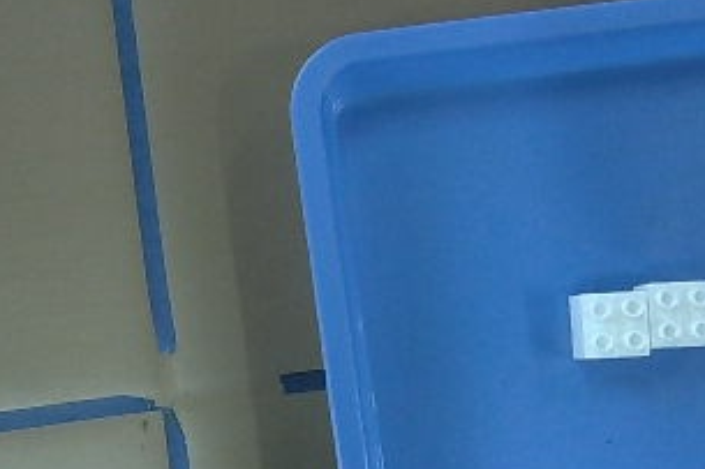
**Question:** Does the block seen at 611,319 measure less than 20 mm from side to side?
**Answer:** no

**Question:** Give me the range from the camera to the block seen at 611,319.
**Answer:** about 52.0 cm

